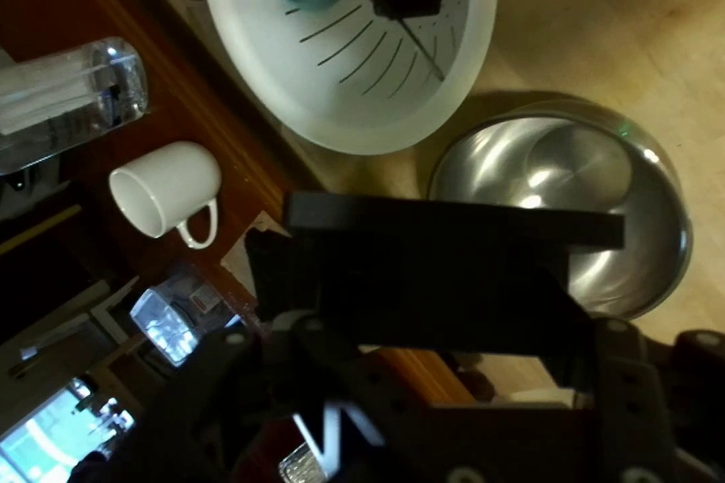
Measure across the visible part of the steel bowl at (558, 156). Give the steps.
Real size: about 18.5 cm
Edge pixels: (481, 125), (685, 270)
Size in the image = sqrt((685 - 481)^2 + (270 - 125)^2) = 250 px
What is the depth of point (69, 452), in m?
3.62
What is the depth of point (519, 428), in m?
0.09
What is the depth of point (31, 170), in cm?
336.6
